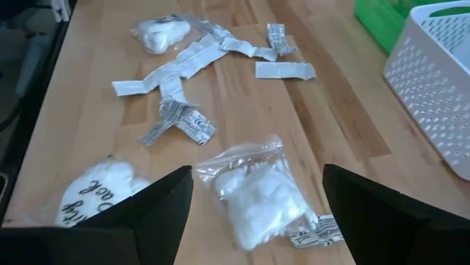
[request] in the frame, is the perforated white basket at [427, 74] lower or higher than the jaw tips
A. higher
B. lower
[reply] A.
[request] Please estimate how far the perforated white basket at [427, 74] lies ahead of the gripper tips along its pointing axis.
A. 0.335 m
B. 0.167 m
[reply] B.
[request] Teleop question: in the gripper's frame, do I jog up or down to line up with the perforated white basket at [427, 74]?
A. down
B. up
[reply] B.
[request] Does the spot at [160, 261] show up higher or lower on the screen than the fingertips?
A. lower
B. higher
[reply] A.
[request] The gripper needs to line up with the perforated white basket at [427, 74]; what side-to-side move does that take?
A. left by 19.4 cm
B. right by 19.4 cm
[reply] B.
